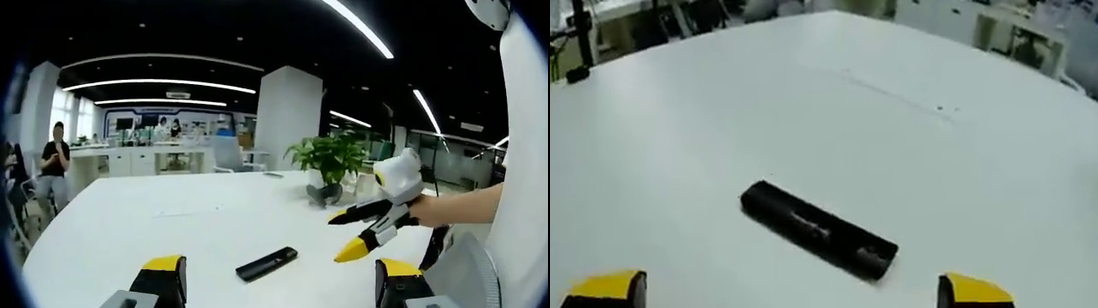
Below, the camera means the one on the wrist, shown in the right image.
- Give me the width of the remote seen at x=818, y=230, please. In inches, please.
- Around 1.5 in.
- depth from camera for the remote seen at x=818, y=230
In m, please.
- Around 0.250 m.
